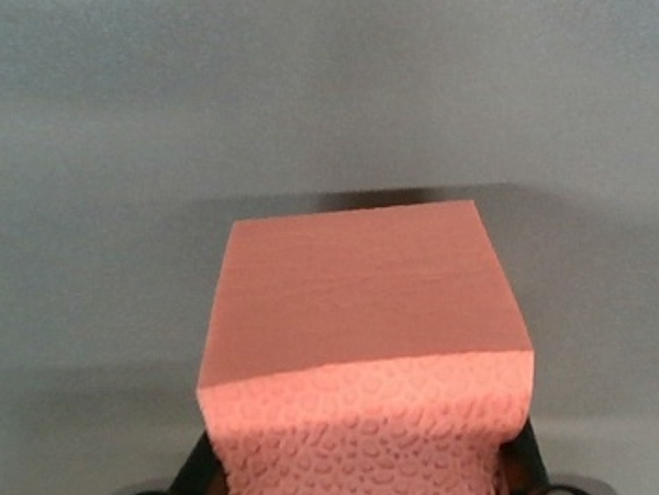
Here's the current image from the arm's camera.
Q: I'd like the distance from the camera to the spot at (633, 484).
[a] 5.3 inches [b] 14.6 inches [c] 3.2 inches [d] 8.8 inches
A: d
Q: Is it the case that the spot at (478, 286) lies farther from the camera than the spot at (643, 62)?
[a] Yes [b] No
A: b
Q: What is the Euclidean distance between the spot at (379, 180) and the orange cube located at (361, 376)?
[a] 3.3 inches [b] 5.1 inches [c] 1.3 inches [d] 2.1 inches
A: a
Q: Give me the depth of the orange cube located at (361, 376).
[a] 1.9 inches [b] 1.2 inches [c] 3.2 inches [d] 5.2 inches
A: d
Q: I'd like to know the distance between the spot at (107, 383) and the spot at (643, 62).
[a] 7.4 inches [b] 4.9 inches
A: a
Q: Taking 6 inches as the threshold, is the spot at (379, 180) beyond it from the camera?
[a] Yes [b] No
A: a
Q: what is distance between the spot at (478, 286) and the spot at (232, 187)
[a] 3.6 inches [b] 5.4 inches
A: a
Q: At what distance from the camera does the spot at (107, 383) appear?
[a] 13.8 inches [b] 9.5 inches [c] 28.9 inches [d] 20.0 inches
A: b
